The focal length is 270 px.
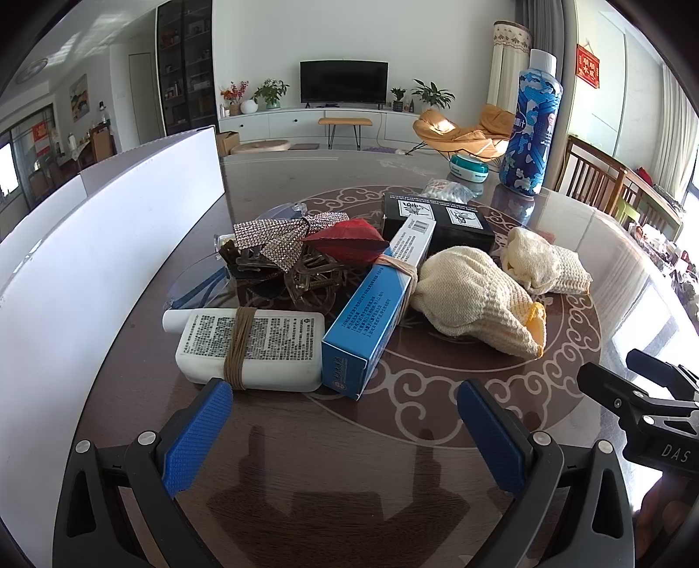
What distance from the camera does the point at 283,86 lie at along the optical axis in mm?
1907

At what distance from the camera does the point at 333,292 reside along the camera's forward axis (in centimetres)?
16.5

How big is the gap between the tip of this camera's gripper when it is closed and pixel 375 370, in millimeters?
20

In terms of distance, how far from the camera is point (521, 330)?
0.125 m

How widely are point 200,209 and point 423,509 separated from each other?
1.048ft

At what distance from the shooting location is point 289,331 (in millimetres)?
136

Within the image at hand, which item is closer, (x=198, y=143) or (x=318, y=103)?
(x=198, y=143)

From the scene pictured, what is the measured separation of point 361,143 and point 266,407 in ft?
8.252

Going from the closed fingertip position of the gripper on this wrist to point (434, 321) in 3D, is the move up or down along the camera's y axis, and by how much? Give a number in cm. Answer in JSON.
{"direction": "up", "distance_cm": 2.5}

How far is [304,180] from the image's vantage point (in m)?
0.329

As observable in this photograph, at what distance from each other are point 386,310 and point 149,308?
17.3 cm

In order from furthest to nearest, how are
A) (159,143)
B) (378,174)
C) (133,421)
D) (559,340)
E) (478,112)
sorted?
(478,112) > (378,174) > (159,143) > (559,340) > (133,421)

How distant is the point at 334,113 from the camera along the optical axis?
1.969m

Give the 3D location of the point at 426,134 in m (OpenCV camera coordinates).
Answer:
(0.527, -1.060, 1.392)

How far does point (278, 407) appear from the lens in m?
0.123

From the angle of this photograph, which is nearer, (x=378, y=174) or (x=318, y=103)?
(x=378, y=174)

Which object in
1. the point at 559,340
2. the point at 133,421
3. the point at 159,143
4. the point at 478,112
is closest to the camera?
the point at 133,421

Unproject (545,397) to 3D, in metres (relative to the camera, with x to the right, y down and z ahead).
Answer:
(0.123, 0.057, 0.122)

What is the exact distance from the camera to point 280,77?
184.2 cm

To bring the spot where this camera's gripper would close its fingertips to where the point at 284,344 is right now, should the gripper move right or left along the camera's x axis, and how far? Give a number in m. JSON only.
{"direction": "left", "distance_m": 0.029}

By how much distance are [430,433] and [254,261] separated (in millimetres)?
133

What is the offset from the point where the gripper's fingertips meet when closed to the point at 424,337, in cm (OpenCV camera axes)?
(4.9, -1.5, 2.4)

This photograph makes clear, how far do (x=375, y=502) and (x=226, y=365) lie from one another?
9.3 centimetres

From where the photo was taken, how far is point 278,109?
1.998 metres

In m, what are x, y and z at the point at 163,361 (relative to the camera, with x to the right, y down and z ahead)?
(-0.110, 0.035, 0.136)

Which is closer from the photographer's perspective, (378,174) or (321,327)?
(321,327)

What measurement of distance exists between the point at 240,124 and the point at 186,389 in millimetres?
2826
